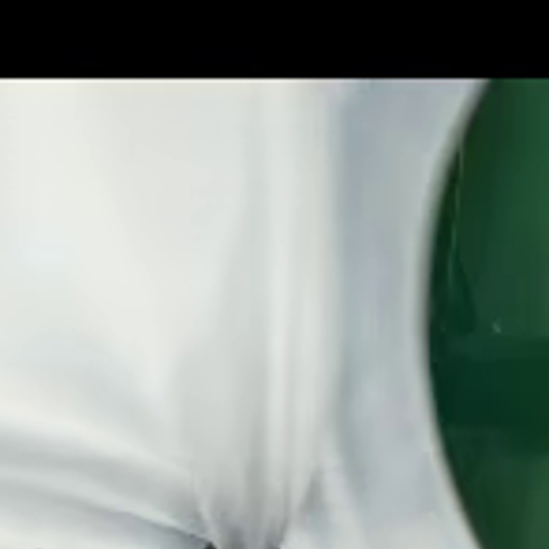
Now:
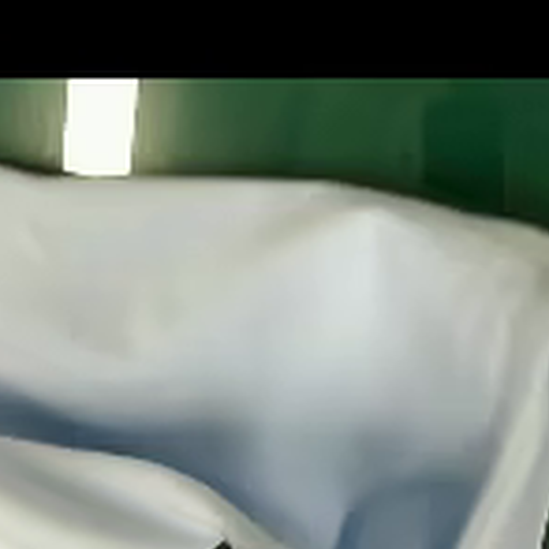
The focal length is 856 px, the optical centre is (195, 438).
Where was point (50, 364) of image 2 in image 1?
out of view
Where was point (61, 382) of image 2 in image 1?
out of view
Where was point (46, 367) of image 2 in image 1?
out of view
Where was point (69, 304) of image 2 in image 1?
out of view
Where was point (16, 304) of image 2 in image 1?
out of view
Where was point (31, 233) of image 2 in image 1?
out of view
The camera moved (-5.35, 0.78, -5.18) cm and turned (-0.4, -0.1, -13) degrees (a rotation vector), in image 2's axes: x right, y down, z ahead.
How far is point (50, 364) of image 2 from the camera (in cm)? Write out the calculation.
In image 1: out of view, so can't triangulate
Depth by eye: about 26.1 cm
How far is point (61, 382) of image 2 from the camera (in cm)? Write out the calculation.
In image 1: out of view, so can't triangulate
Depth by eye: about 26.2 cm
